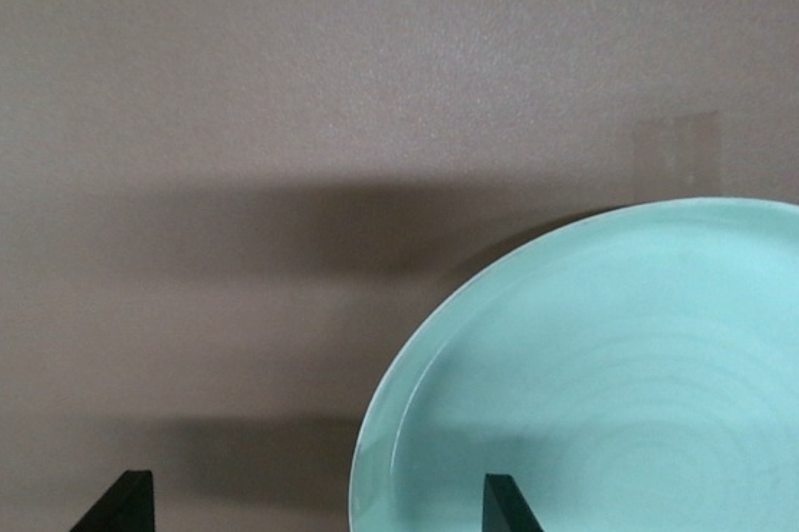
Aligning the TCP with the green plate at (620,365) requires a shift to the right.
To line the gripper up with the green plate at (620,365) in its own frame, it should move 9.1 cm right and 3.4 cm up.
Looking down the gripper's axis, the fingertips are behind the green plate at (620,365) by 0.8 cm.
